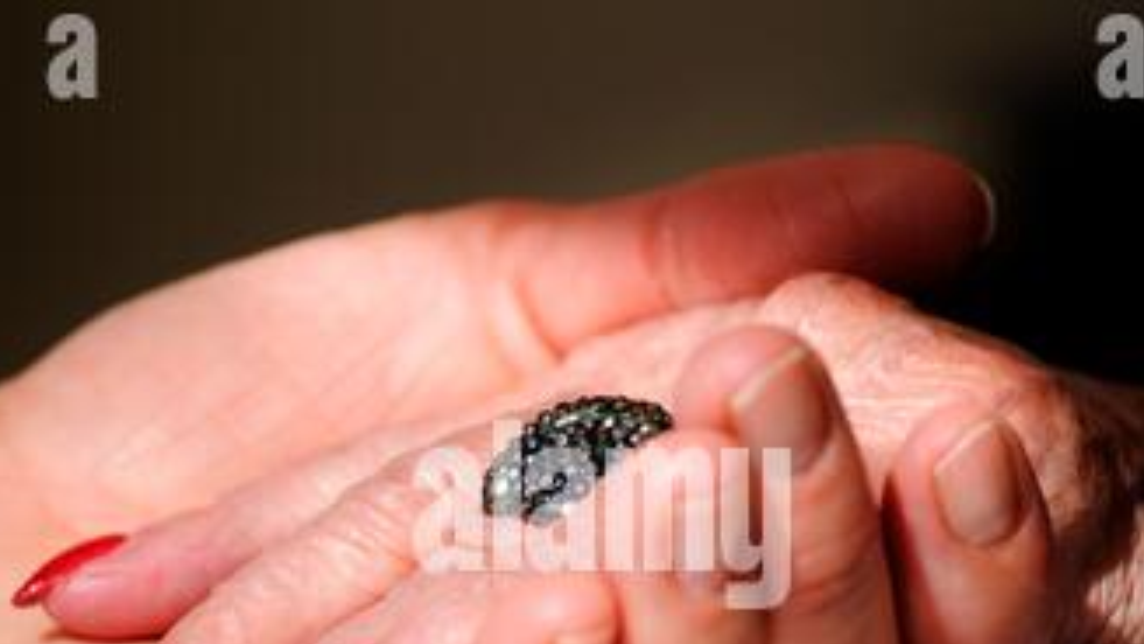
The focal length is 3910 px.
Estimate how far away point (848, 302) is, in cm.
43.9
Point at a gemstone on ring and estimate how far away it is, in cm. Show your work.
Location: (568, 453)
Endpoints: (484, 502), (659, 404)
Size in the image = sqrt((659 - 484)^2 + (502 - 404)^2) = 201 px
True size ≈ 2.1 cm
Depth = focal length * true size / size in the image = 3910 * 2.1 / 201 = 40.9 cm
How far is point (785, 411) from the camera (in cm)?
35.3
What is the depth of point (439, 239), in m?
0.517
